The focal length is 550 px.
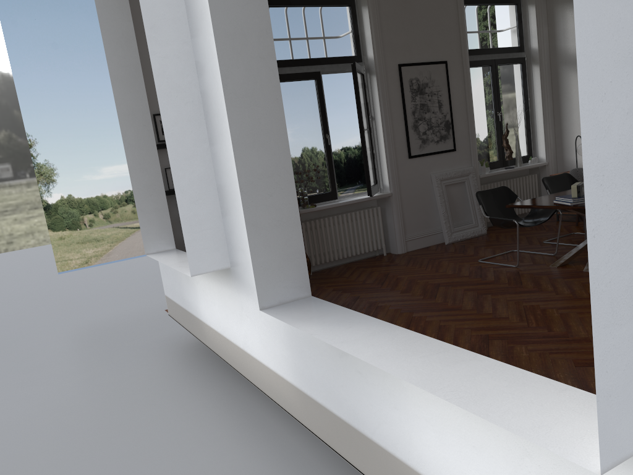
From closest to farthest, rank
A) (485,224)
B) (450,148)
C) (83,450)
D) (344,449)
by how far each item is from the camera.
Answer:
1. (344,449)
2. (83,450)
3. (450,148)
4. (485,224)

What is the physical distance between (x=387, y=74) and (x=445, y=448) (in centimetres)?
640

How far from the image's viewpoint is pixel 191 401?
4.91 metres

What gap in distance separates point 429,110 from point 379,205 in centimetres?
156

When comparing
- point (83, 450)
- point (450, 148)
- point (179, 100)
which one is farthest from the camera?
point (450, 148)

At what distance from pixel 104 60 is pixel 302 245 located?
7.67m

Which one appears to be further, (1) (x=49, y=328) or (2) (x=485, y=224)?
(2) (x=485, y=224)

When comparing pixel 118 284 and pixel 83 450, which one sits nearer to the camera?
pixel 83 450

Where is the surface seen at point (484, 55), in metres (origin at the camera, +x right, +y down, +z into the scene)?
(2.70, -3.10, 8.79)

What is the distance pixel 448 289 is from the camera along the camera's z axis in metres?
5.82

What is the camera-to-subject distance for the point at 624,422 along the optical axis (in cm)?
115

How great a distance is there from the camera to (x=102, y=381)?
571 centimetres

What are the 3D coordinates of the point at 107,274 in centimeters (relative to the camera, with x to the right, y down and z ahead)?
(-474, 56, 1242)

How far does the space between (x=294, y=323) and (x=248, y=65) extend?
124cm

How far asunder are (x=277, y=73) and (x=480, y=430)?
6.05 ft

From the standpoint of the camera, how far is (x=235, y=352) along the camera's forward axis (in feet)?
14.2

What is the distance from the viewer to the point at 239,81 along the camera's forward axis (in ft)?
8.52

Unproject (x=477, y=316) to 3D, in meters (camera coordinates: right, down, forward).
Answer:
(1.42, 0.59, 4.84)

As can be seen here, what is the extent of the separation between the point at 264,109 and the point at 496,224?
4488 millimetres

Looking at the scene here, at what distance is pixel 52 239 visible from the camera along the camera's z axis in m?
8.84

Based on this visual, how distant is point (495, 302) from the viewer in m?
5.14

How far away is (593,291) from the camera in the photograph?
1063mm

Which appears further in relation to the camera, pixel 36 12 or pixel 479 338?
pixel 36 12
